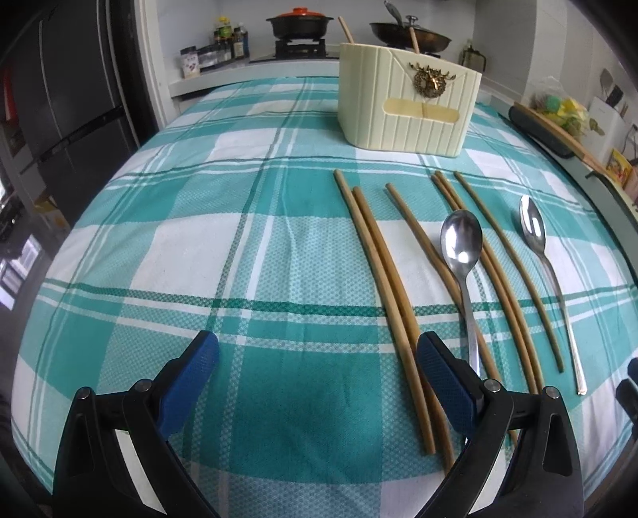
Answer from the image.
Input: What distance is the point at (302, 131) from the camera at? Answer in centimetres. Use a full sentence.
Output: Relative to the camera, the point at (302, 131) sits at a depth of 29.1 cm.
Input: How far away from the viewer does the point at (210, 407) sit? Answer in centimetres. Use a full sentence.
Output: The point at (210, 407) appears at a camera distance of 10.2 cm.
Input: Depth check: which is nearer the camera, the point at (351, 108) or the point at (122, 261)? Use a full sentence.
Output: Out of the point at (351, 108) and the point at (122, 261), closest to the camera is the point at (122, 261).
